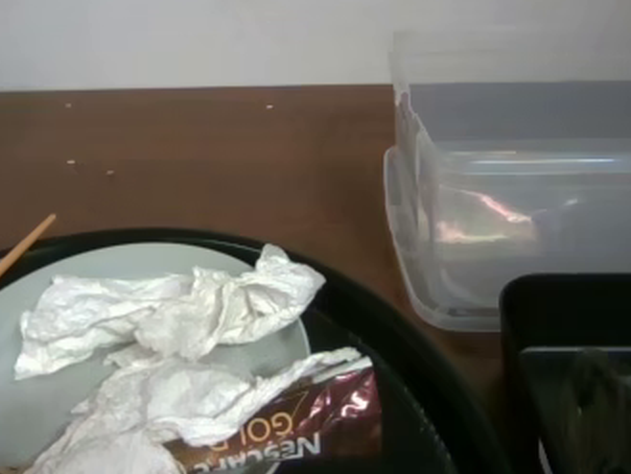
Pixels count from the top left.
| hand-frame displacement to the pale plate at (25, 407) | left: 11.5 cm, down: 16.3 cm and forward: 14.5 cm |
